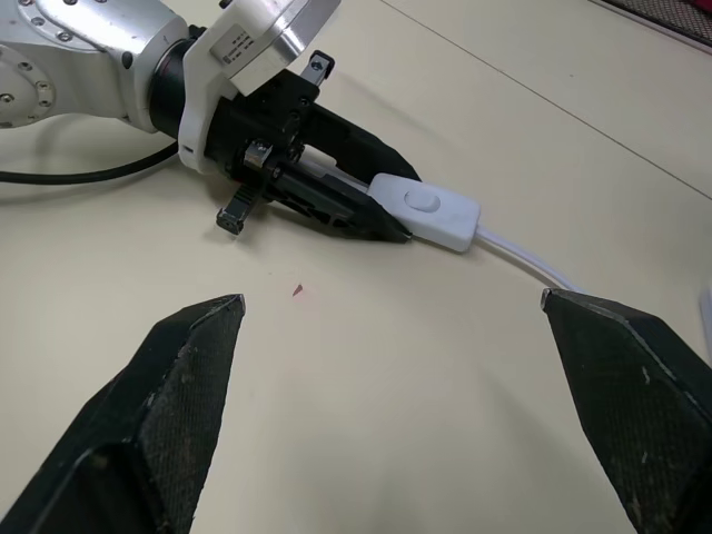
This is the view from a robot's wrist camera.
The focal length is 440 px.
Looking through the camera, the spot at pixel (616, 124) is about 302 millimeters away.
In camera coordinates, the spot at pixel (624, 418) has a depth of 72 millimeters.
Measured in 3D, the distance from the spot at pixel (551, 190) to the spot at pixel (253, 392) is 201 millimeters.
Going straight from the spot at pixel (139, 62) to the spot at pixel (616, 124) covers 300 millimeters.
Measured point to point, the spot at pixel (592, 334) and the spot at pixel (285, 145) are 158 millimeters apart.
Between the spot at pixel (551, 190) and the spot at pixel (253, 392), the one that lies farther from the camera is the spot at pixel (551, 190).
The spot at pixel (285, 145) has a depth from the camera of 203 millimeters.
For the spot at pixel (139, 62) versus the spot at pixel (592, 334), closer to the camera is the spot at pixel (592, 334).
